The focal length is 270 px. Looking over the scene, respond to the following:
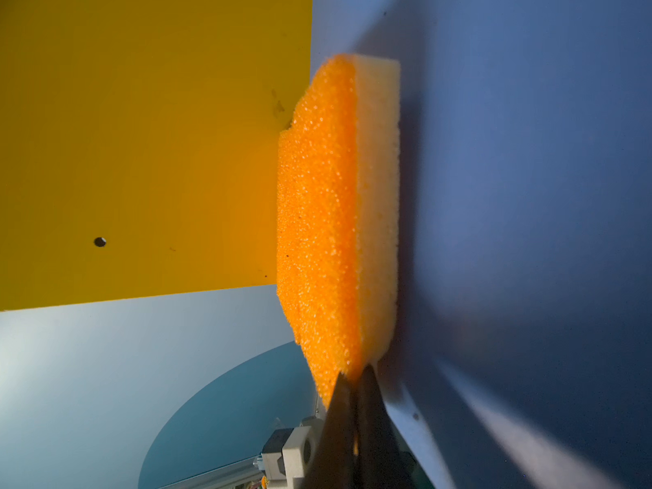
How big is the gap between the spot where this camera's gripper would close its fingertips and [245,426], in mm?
748

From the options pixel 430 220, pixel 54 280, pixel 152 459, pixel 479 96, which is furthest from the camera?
pixel 152 459

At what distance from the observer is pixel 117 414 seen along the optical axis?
23.43 inches

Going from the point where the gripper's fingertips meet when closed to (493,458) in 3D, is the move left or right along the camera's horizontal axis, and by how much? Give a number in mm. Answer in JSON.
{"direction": "right", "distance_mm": 32}

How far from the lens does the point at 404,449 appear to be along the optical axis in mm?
214

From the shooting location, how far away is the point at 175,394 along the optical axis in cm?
62.0

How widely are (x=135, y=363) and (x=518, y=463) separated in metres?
0.663

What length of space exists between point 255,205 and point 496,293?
172mm

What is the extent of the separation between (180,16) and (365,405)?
8.41 inches

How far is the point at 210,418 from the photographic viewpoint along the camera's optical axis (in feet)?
2.211

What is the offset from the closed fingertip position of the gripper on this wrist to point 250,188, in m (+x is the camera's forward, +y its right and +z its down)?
(0.101, -0.060, -0.081)

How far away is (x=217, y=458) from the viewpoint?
73.1cm

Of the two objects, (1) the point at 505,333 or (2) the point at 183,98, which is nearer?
(1) the point at 505,333

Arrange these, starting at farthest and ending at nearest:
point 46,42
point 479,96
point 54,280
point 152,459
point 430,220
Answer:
point 152,459 → point 54,280 → point 46,42 → point 430,220 → point 479,96

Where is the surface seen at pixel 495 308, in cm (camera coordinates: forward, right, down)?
(6.0, 3.9, 1.3)

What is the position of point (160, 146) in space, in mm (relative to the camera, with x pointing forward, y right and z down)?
(176, -102, -58)

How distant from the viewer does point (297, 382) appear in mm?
721

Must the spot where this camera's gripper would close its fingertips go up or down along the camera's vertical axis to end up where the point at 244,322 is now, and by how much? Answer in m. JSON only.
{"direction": "down", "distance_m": 0.106}

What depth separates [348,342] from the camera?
0.090m

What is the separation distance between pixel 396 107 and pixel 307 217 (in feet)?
0.191

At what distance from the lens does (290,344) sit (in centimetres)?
66.6

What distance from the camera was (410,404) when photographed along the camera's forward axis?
94 millimetres

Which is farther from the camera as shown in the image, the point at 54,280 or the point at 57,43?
the point at 54,280

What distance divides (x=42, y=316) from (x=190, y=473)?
480mm

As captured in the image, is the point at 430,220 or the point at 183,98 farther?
the point at 183,98

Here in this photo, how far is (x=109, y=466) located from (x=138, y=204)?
0.714 m

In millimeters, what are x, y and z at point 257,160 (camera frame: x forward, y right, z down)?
(195, -47, -56)
